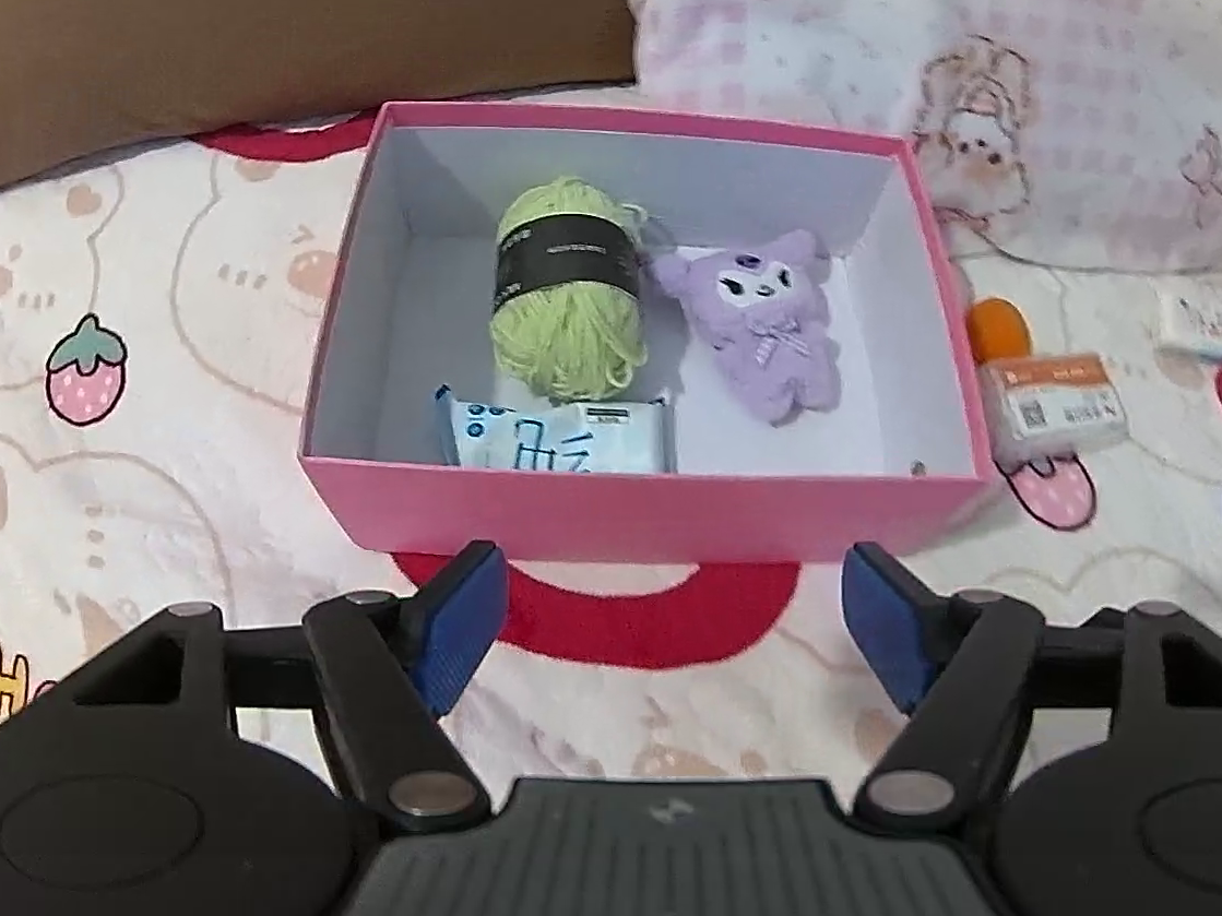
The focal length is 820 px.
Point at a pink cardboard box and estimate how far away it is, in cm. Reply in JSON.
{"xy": [793, 174], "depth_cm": 45.0}
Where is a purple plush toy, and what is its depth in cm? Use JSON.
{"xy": [756, 306], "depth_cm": 44.4}
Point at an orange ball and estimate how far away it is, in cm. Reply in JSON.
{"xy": [998, 331], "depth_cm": 46.6}
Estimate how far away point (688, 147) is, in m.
0.431
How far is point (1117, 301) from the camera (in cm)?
53.1
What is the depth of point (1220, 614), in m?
0.405
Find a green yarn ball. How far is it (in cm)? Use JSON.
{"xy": [574, 341], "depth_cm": 39.5}
